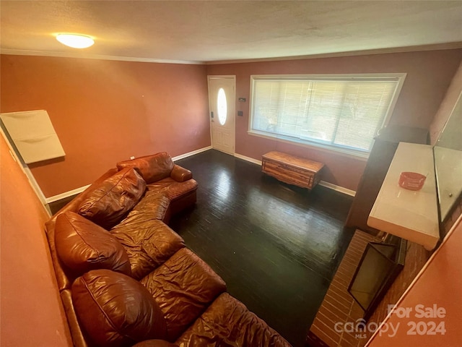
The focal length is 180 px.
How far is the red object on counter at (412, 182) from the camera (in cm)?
114.1
